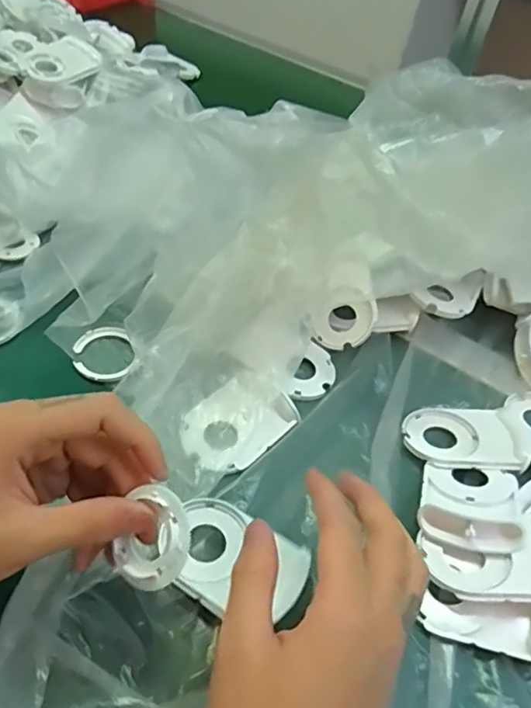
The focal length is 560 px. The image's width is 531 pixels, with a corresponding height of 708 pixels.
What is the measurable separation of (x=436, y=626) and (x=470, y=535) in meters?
0.054

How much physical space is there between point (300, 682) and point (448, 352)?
0.330 m

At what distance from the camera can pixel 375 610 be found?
22.4cm

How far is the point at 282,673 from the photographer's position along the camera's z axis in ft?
0.686

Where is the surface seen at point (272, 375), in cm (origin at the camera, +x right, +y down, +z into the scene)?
(0.5, 1.5, 39.7)

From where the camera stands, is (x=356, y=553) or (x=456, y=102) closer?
(x=356, y=553)

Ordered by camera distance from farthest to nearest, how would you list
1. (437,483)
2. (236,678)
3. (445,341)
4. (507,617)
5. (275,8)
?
(275,8), (445,341), (437,483), (507,617), (236,678)

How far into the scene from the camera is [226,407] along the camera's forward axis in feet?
1.264

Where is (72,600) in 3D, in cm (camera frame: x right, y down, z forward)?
(-10.2, 13.0, 28.9)

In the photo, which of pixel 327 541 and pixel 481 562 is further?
pixel 481 562

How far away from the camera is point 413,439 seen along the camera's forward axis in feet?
1.319

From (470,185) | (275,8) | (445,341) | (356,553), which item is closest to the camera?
(356,553)

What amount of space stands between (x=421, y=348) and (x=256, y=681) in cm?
32.0

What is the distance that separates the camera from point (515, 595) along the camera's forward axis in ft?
1.002

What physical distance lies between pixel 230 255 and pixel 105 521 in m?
0.214

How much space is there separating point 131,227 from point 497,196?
0.282 meters

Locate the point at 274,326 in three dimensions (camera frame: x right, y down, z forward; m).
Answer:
(0.006, -0.019, 0.400)

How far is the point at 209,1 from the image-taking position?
5.075ft

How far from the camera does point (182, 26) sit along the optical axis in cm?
106.5

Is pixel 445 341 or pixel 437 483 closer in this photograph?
pixel 437 483

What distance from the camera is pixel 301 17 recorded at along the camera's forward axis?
4.948 feet

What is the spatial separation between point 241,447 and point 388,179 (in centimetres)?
18.8

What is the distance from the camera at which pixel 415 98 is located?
19.99 inches
